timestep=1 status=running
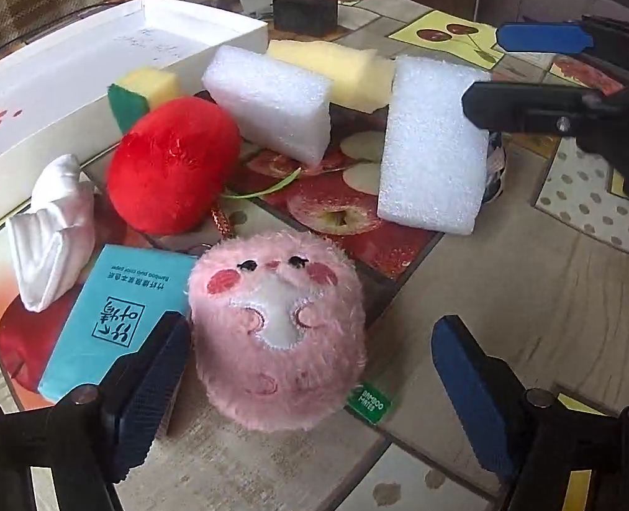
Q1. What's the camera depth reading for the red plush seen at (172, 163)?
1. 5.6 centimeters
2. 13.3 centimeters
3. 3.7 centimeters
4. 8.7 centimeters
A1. 2

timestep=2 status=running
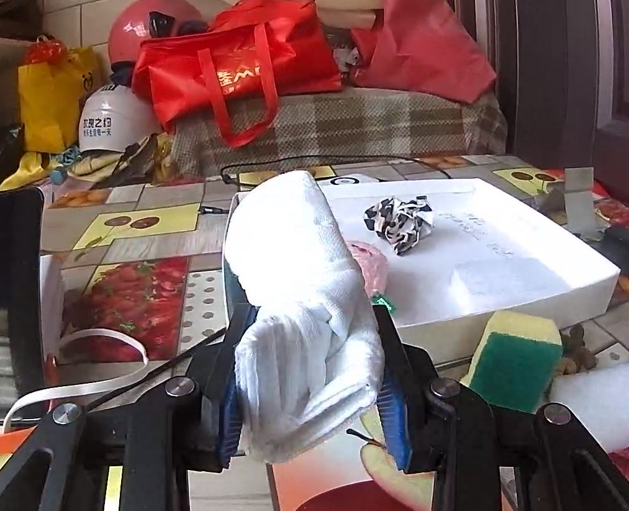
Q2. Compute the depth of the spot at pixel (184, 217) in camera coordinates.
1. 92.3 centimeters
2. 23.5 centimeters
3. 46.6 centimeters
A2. 3

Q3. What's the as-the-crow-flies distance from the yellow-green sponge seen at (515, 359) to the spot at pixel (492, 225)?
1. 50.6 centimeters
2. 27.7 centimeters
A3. 2

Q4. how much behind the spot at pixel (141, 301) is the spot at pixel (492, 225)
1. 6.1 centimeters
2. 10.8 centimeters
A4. 2

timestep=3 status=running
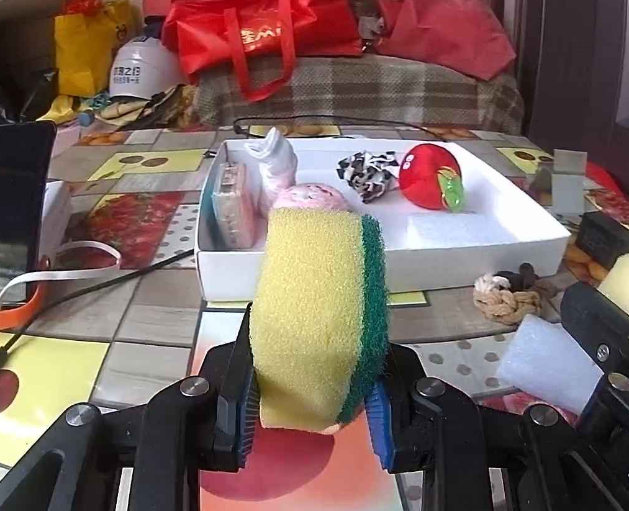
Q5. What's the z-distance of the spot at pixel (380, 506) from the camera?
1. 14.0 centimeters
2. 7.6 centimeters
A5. 1

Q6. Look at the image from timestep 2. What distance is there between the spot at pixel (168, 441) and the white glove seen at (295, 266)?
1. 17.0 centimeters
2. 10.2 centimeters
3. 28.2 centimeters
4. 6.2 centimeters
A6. 4

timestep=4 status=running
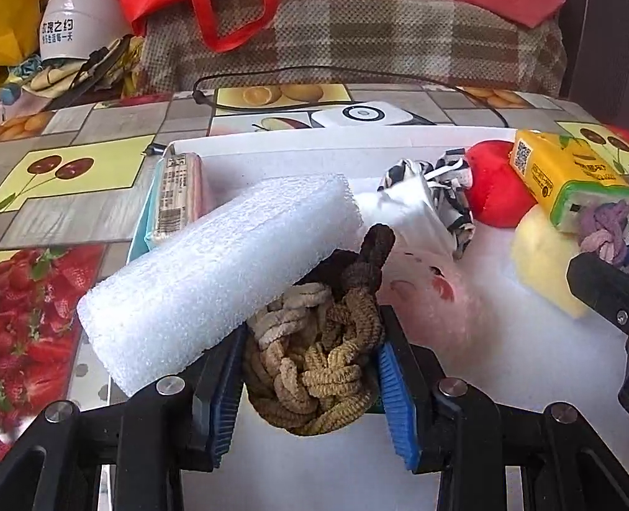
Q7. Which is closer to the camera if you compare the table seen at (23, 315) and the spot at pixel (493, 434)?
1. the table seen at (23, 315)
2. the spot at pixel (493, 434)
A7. 2

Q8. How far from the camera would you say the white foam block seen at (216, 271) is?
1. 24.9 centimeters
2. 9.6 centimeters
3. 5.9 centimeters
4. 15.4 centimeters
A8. 2

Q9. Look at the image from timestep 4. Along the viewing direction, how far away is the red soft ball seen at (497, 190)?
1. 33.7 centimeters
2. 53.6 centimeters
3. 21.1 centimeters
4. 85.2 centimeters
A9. 3

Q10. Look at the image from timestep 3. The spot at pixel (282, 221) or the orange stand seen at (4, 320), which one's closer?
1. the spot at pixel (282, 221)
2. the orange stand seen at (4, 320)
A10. 1

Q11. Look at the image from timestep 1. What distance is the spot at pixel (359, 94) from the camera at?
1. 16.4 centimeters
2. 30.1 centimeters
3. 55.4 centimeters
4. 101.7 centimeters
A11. 1

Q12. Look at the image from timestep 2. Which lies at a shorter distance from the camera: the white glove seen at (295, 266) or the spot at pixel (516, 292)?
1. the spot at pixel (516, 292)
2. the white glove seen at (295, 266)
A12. 2

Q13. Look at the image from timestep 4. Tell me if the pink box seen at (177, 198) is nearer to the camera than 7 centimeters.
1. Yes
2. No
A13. 2

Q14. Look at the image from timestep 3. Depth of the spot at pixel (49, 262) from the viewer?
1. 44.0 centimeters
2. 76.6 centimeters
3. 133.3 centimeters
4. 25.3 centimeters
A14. 4

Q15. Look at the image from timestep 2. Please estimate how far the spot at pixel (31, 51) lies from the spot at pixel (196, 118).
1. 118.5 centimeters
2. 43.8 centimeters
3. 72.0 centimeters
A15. 2

